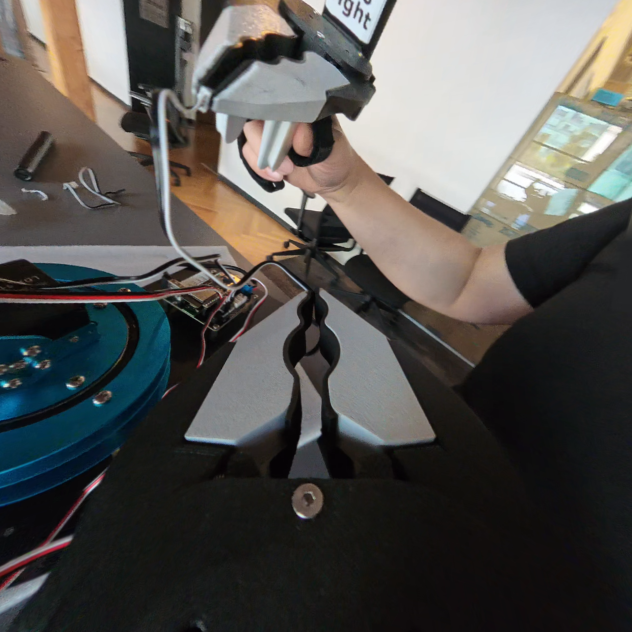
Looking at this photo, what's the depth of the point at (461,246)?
around 32.3 cm
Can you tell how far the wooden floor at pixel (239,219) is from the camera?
around 277.3 cm
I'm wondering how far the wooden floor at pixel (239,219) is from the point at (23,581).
around 296.3 cm
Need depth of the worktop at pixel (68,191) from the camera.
around 34.9 cm
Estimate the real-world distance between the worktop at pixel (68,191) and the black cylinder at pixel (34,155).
around 7.6 cm
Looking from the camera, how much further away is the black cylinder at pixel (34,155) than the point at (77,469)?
around 24.4 cm
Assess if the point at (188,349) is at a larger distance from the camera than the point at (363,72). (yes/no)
yes
